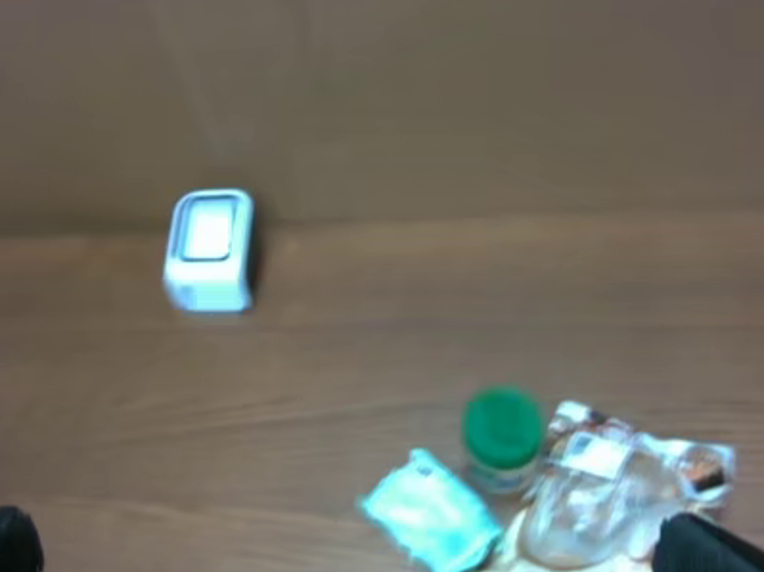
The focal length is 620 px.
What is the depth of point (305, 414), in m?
0.631
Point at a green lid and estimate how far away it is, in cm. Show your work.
Location: (504, 429)
Opposite edges: (503, 387), (503, 469)
Span in the image = 469 - 387 = 82 px
Physical span ≈ 6.7 cm
Distance from the camera = focal length × physical span / span in the image = 620 × 6.7 / 82 = 50.7 cm
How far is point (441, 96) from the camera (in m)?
0.634
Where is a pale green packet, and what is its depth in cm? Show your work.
Location: (424, 506)
Opposite edges: (391, 475), (479, 563)
Span in the image = √((479 - 391)² + (563 - 475)²) = 124 px
Physical span ≈ 10.7 cm
Distance from the camera = focal length × physical span / span in the image = 620 × 10.7 / 124 = 53.5 cm
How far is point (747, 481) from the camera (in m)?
0.519
